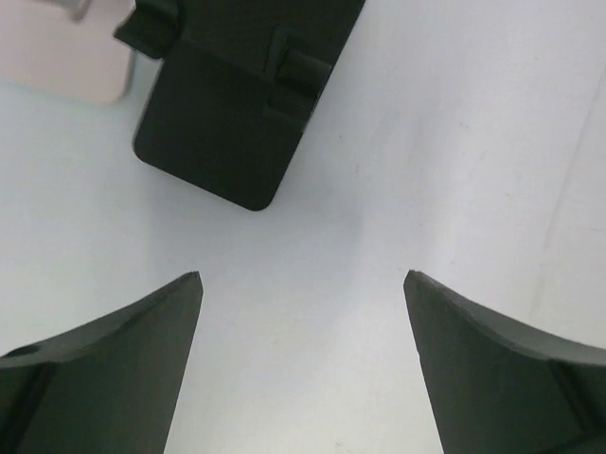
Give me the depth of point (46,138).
It's roughly 6.8 inches from the lens.
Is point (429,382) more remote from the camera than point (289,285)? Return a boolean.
false
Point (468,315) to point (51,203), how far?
Best guess: 7.4 inches.
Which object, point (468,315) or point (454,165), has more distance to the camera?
Point (454,165) lies farther out.
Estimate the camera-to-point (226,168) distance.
Looks like 6.8 inches.
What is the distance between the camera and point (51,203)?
The depth is 7.0 inches.
